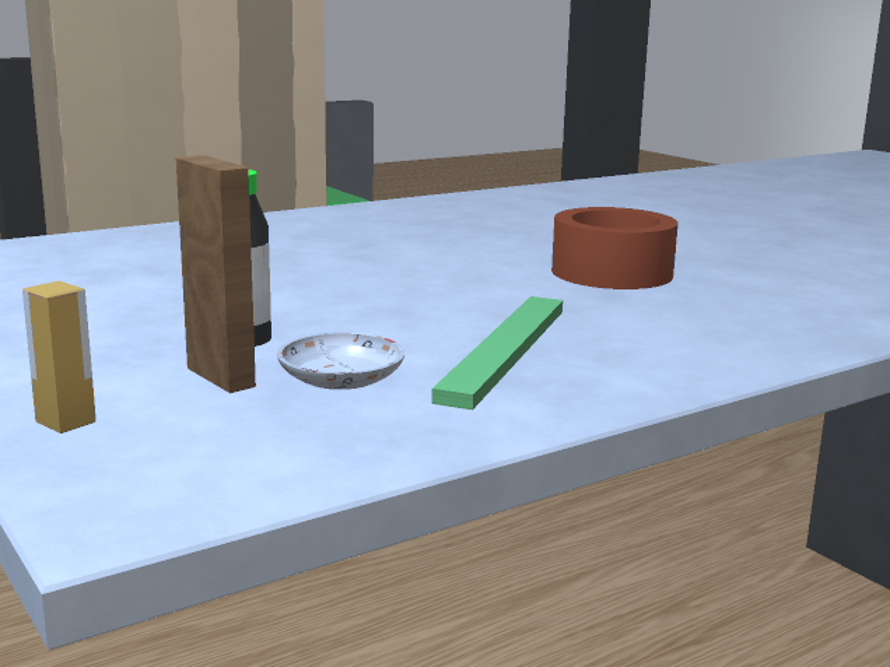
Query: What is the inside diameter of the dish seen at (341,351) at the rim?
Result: 2.9 in
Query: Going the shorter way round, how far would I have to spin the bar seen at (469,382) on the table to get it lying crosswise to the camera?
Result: 70°
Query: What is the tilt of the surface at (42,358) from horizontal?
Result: 90°
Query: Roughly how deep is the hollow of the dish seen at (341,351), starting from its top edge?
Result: 0.5 in
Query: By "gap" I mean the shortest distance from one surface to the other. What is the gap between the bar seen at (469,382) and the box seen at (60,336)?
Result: 7.5 in
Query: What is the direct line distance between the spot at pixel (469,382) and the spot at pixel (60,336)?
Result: 9.2 in
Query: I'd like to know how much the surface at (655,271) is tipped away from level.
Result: 90°
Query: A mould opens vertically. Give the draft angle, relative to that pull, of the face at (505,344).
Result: 90°
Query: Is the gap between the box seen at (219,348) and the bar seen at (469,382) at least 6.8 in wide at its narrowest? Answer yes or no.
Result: no
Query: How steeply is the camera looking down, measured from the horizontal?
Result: 18°
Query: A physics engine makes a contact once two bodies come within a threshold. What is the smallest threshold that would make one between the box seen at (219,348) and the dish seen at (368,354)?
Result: 0.6 in
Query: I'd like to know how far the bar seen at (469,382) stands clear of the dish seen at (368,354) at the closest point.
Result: 1.2 in
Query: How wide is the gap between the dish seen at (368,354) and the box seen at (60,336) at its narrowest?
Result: 4.5 in
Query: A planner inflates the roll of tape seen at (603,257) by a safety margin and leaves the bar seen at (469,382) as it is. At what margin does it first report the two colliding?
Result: 3.2 in
